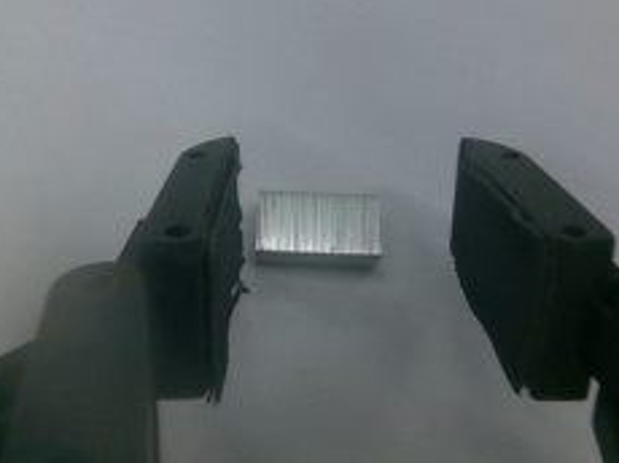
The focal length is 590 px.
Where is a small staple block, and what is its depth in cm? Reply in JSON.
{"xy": [318, 227], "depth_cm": 11.2}
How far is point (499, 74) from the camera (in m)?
0.137
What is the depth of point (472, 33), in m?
0.142
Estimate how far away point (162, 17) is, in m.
0.140
